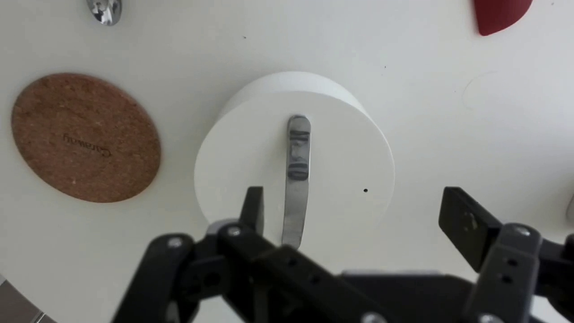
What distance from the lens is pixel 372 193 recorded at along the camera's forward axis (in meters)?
0.34

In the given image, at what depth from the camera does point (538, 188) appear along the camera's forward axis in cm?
51.2

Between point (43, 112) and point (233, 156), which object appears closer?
point (233, 156)

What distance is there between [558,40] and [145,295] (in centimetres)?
51.8

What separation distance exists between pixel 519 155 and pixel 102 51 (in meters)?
0.58

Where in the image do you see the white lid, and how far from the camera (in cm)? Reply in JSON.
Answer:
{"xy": [341, 153], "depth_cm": 31.9}

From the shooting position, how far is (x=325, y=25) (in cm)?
38.3

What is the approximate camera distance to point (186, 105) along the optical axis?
42.0 cm

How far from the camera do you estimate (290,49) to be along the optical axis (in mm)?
394

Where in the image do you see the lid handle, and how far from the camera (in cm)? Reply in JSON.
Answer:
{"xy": [297, 186], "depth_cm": 30.1}

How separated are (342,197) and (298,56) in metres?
0.18

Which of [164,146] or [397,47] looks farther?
[164,146]

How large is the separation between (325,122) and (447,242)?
0.38 m

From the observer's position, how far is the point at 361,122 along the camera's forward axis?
0.30 metres

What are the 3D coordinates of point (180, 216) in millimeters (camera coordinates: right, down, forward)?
(-166, 84, 503)

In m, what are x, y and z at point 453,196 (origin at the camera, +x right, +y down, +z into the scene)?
(0.074, 0.016, 0.149)

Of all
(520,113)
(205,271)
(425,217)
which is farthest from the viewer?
(425,217)

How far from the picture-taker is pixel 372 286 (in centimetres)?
9.1

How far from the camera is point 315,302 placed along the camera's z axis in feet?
0.25
